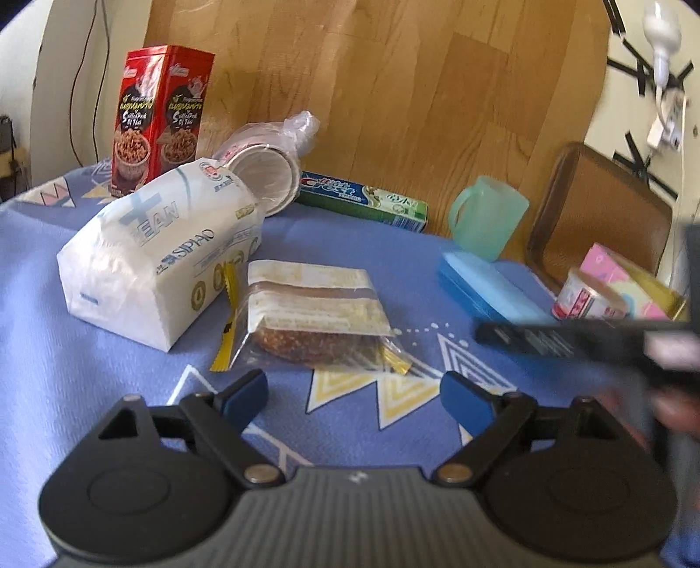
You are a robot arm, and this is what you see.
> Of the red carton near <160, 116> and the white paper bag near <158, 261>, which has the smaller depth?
the white paper bag
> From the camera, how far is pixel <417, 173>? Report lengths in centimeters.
43.9 centimeters
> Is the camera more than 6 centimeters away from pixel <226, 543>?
no
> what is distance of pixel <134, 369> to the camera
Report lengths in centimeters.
12.8 centimeters
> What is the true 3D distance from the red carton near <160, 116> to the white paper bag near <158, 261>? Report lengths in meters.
0.230 meters
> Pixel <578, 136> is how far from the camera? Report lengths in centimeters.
37.5 centimeters
